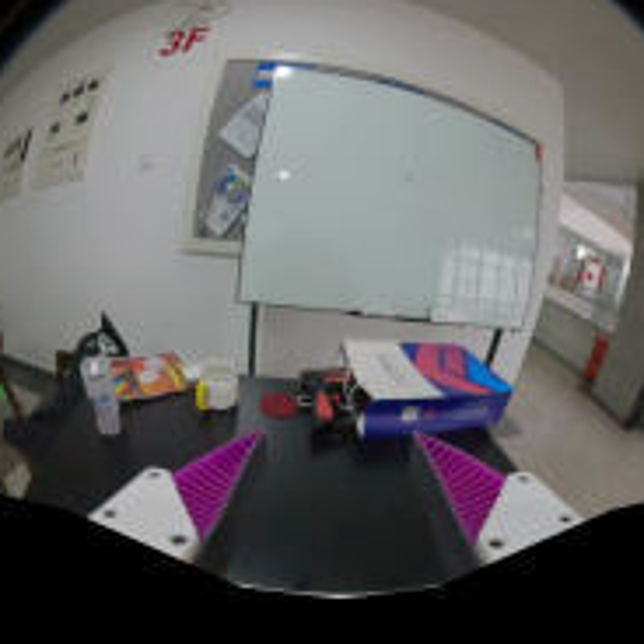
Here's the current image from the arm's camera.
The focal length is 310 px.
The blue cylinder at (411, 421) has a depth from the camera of 63 cm.
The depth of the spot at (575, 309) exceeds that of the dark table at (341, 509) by 288 cm.
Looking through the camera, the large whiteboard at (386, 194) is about 97 cm away.
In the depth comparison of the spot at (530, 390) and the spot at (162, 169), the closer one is the spot at (162, 169).
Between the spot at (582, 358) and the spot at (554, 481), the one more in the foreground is the spot at (554, 481).
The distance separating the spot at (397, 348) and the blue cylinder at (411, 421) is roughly 26 cm.
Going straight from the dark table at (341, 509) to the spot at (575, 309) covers 467 cm.
